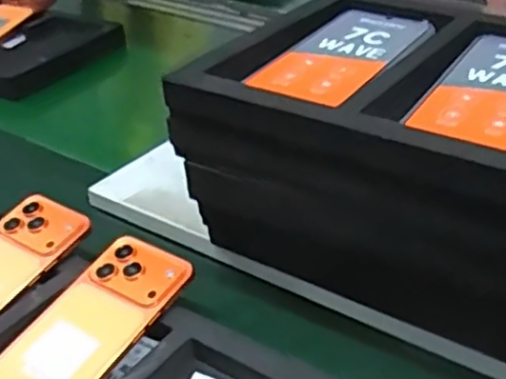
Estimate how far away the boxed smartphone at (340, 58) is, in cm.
47.2
